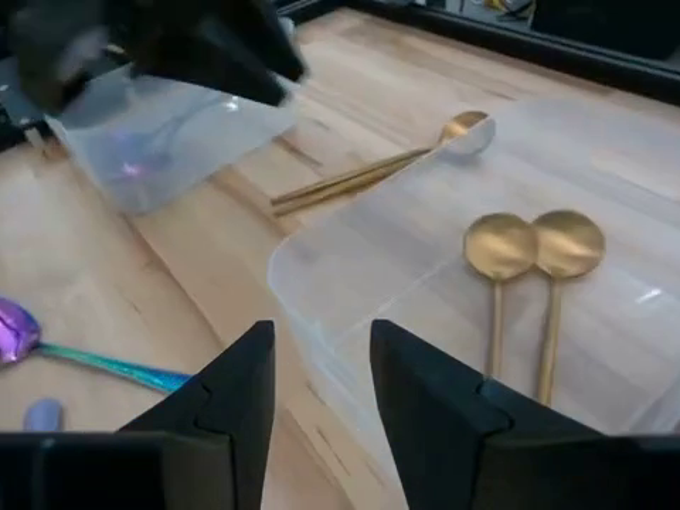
(1) If the gold spoon at (570, 235) should be pushed away from the teal handle at (162, 380), do the fingers go on its left or right side in the camera image?
Solution: left
(2) After an up-down flip of the picture, where would the gold spoon at (570, 235) sit relative to the teal handle at (162, 380): left or right?
Solution: right
